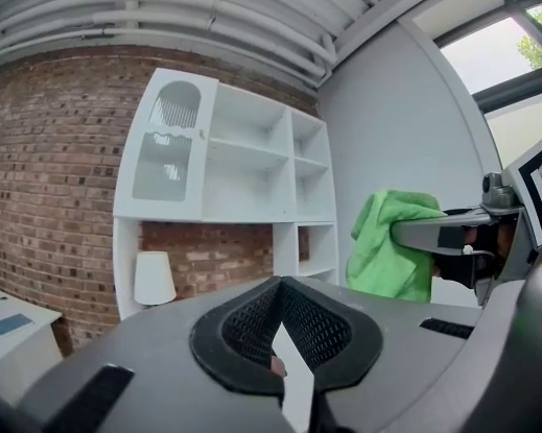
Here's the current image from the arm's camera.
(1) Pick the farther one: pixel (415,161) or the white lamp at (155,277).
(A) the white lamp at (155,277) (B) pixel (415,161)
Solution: (B) pixel (415,161)
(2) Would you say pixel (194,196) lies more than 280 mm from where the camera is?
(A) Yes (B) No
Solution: (A) Yes
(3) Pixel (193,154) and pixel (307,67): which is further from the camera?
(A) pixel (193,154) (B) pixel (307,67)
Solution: (B) pixel (307,67)
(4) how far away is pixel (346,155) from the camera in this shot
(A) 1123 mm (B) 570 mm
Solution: (A) 1123 mm
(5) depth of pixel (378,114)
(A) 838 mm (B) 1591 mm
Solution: (A) 838 mm
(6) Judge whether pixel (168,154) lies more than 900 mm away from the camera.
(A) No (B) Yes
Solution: (A) No
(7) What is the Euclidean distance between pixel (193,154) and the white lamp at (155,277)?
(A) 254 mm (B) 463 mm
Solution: (B) 463 mm
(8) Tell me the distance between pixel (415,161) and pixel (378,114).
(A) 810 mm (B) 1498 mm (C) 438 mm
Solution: (C) 438 mm
